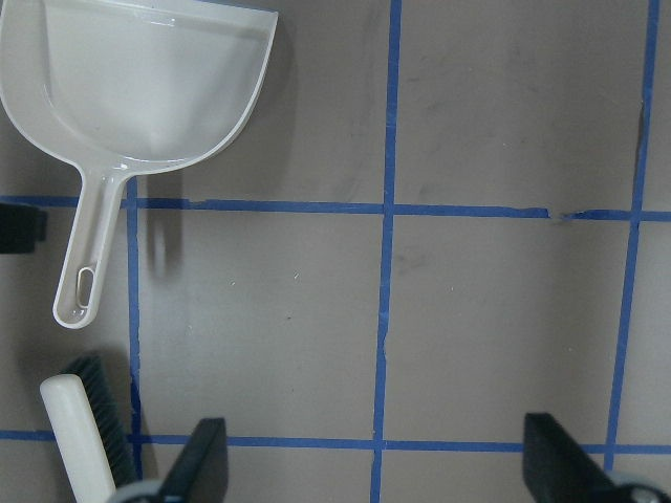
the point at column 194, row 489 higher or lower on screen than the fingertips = lower
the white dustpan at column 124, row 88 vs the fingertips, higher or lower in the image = higher
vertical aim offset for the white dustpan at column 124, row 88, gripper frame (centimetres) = up by 18.2
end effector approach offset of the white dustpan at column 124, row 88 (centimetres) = 30.6
